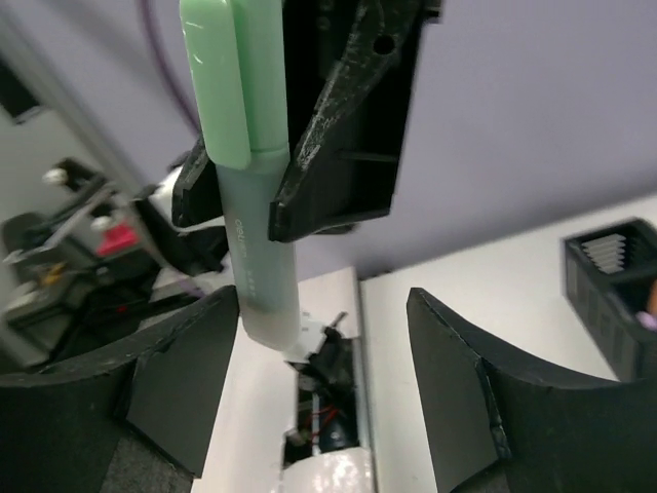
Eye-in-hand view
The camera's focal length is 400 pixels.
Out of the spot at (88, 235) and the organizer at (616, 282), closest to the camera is the organizer at (616, 282).
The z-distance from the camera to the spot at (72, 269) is 244.2 cm.
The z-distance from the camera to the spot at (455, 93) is 67.4 cm.
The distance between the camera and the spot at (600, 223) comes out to 75.2 cm.
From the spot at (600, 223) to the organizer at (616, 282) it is 29.2 cm.
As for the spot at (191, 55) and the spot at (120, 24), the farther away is the spot at (120, 24).
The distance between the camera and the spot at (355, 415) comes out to 64.1 cm.
